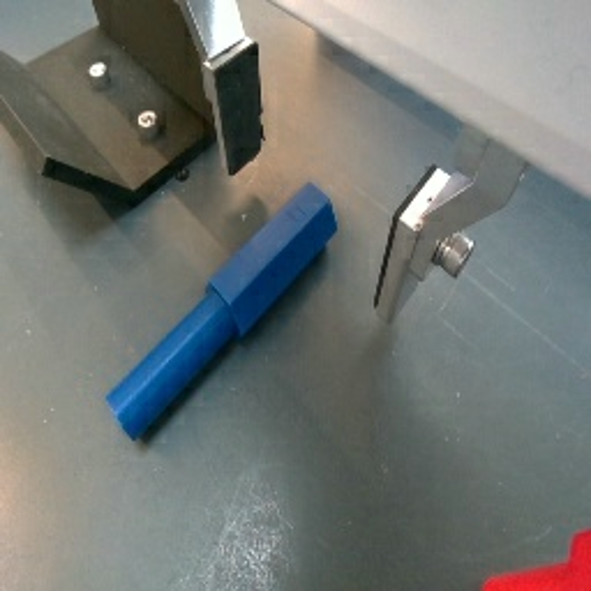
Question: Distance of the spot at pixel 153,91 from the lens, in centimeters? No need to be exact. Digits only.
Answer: 20

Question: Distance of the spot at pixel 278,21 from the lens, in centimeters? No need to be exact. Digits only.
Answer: 25

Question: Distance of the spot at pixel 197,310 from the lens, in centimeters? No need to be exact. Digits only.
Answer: 13

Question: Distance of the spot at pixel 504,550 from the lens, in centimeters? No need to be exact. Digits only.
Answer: 11

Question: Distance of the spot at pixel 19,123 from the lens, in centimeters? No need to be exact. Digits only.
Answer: 14

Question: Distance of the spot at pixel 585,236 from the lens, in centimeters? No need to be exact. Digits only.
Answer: 17

